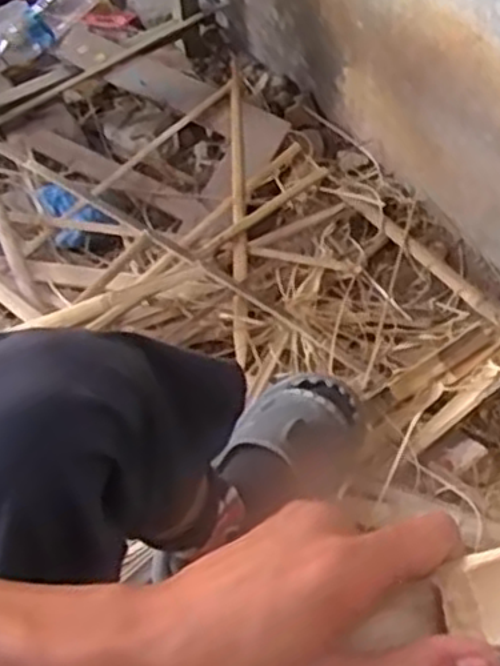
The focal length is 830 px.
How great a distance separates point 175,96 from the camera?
124.7cm

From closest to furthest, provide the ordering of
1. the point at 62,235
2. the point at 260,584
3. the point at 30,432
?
1. the point at 260,584
2. the point at 30,432
3. the point at 62,235

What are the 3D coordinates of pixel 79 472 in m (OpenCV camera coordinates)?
(-0.089, 0.071, 0.463)

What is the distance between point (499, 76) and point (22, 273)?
2.182ft

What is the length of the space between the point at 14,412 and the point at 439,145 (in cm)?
77.5

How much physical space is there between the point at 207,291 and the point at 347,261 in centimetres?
19.2

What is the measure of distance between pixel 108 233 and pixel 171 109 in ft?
0.733

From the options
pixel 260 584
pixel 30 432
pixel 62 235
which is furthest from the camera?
pixel 62 235

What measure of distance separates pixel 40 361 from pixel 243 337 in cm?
61.4

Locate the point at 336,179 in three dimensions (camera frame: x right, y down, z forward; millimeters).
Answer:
(126, -224, 1175)

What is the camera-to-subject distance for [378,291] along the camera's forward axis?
110.0cm

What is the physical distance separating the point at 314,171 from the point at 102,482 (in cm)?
76.5

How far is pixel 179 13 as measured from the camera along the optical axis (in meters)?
1.249

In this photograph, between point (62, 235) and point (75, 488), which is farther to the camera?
point (62, 235)

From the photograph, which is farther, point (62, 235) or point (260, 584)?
point (62, 235)

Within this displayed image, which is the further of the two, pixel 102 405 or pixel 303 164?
pixel 303 164

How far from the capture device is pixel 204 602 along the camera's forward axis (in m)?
0.340

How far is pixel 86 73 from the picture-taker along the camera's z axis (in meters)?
1.228

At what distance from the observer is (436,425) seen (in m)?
0.968

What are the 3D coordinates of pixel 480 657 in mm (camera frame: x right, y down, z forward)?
(86, 118, 316)

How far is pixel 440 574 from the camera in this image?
0.335m

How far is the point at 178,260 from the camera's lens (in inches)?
42.68

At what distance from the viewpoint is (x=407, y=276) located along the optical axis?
111.7 centimetres
